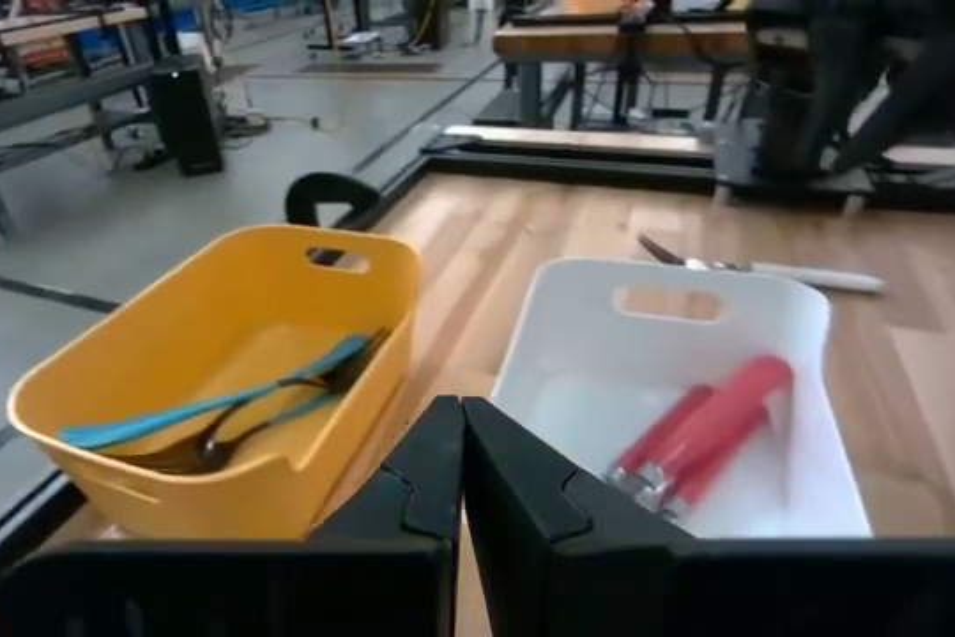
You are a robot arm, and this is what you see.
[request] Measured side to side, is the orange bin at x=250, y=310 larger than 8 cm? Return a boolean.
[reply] True
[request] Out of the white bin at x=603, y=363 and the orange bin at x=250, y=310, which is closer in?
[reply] the white bin
